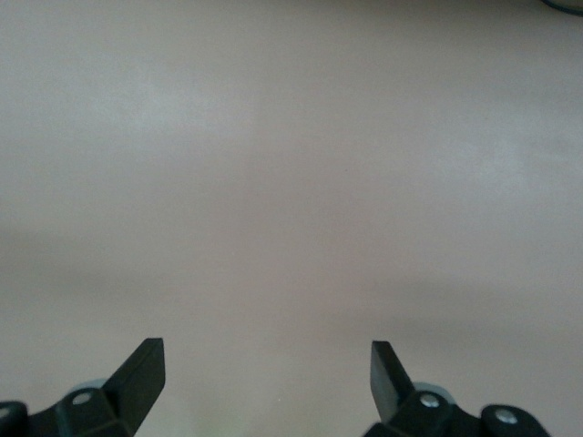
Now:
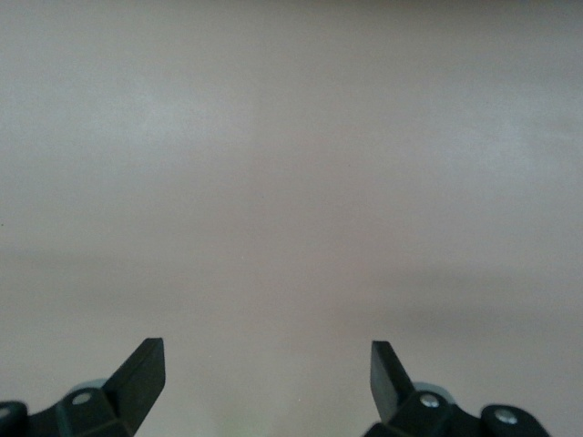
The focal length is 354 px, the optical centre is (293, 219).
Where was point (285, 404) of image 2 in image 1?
[264, 403]
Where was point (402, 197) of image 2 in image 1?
[396, 205]
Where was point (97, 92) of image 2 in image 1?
[98, 76]
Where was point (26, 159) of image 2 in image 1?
[21, 138]
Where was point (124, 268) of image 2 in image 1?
[112, 255]
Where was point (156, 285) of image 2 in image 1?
[143, 275]
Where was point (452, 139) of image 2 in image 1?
[449, 152]
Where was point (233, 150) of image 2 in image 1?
[232, 145]
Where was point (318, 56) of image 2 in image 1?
[323, 59]
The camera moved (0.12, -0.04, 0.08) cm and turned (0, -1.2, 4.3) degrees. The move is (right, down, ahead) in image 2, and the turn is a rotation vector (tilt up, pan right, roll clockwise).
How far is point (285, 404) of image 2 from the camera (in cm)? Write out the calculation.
In image 1: (264, 403)
Lens distortion: small
Without the rotation = (264, 403) rotated by (0, 1.2, -4.3) degrees = (285, 404)
Parallax in x = 285 − 285 = 0 px, too small to triangulate
Estimated depth ≈ 65.1 cm
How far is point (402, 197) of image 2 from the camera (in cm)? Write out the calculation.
In image 1: (396, 205)
Lens distortion: small
Without the rotation = (396, 205) rotated by (0, 1.2, -4.3) degrees = (403, 197)
Parallax in x = 403 − 402 = 1 px, too small to triangulate
Estimated depth ≈ 59.6 cm
